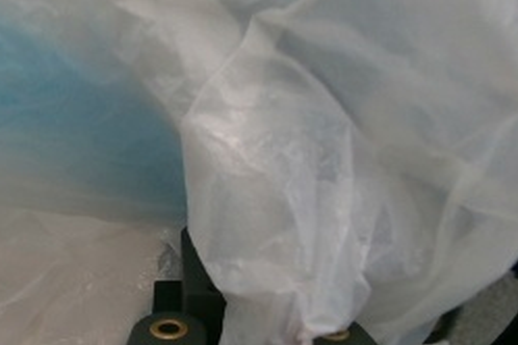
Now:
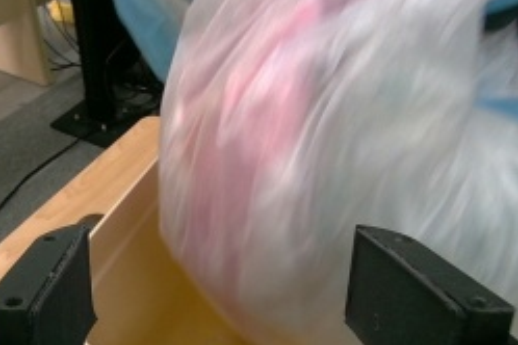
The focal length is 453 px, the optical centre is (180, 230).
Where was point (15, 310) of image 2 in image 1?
on the gripper
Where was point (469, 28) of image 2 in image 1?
moved
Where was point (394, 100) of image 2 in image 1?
moved
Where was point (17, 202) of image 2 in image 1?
out of view
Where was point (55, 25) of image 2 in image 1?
out of view
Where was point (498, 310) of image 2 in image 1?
on the gripper
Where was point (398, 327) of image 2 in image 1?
on the gripper
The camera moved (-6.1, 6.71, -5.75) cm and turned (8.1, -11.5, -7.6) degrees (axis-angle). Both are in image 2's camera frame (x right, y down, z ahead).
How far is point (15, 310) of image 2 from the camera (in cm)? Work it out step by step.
Match in image 1: it moves with the camera, so can't triangulate
Depth ≈ 6.9 cm
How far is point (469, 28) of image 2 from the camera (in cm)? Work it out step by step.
Match in image 1: it moved, so can't triangulate
Depth ≈ 13.9 cm
